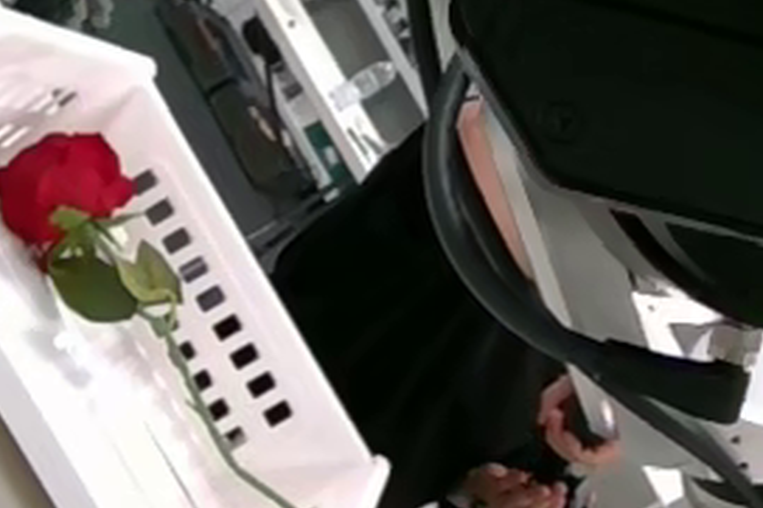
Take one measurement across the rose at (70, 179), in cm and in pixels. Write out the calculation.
Real span ≈ 8.2 cm
Edge pixels: (4, 218), (116, 154)
Span in pixels = √((116 - 4)² + (218 - 154)²) = 129 px
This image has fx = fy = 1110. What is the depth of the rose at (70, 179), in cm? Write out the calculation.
Distance = focal length · real span / span in pixels = 1110 · 8.2 / 129 = 70.6 cm
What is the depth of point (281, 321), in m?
0.826
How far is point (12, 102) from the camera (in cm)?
67.8
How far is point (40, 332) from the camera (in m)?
0.684
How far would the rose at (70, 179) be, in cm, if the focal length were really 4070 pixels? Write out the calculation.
Distance = focal length · real span / span in pixels = 4070 · 8.2 / 129 = 258.7 cm
